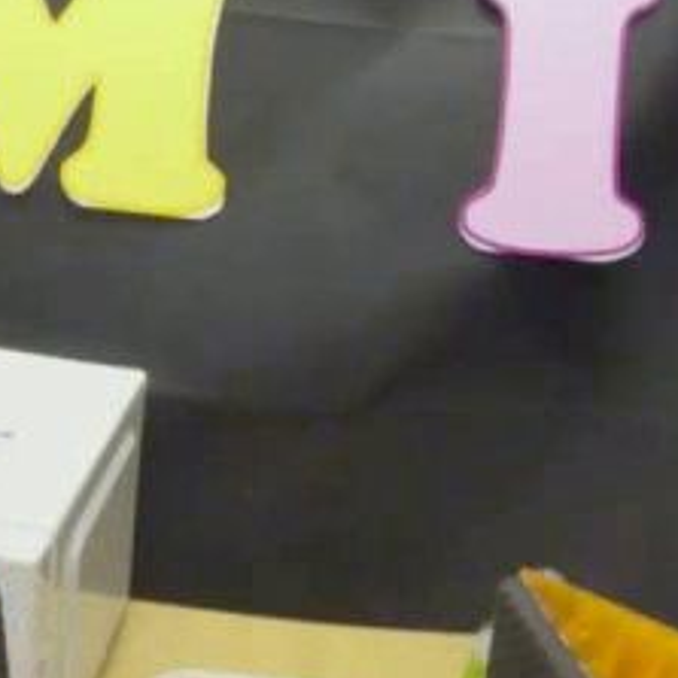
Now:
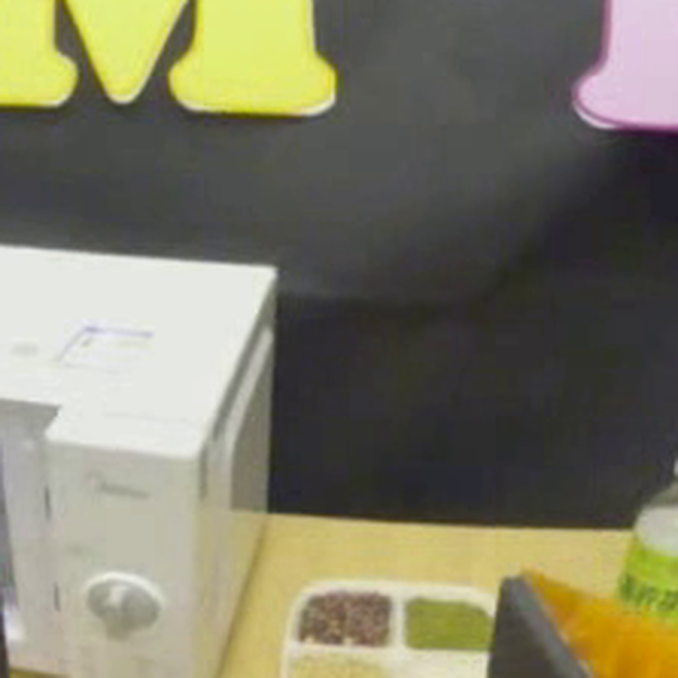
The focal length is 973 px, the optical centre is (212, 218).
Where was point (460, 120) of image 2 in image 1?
[346, 232]
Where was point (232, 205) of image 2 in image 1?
[115, 301]
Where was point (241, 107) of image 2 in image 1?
[130, 207]
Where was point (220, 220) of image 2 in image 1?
[102, 316]
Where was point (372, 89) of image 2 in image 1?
[261, 197]
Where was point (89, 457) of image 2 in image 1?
out of view
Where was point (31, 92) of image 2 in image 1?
out of view
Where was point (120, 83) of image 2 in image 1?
[12, 173]
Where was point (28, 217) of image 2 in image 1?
out of view
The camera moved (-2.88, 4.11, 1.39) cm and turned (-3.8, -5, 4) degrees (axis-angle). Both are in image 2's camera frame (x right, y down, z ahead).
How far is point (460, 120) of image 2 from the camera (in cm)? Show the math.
In image 1: (346, 232)
Lens distortion: too large to triangulate
Depth ~ 81.9 cm
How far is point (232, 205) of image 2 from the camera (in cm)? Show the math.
In image 1: (115, 301)
Lens distortion: too large to triangulate
Depth ~ 88.1 cm
